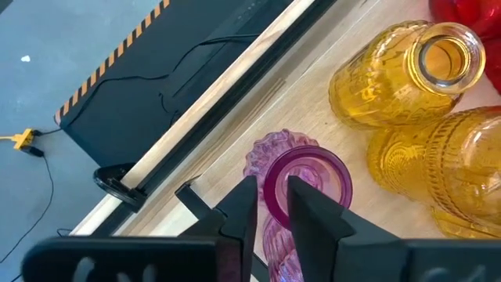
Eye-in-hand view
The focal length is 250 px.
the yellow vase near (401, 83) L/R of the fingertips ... right
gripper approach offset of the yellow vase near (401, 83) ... 4.2 cm
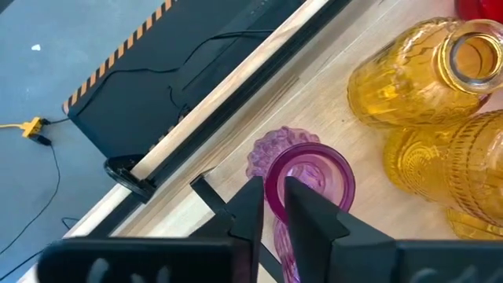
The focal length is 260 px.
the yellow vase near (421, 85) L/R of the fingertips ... right
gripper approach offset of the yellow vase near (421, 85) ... 4.3 cm
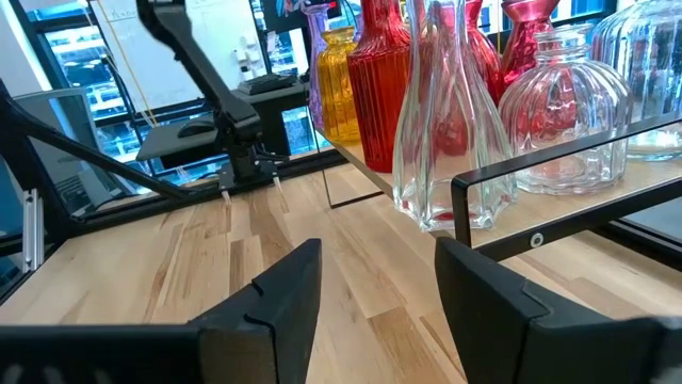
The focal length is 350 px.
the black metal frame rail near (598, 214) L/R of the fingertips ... right
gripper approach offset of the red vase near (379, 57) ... 15.6 cm
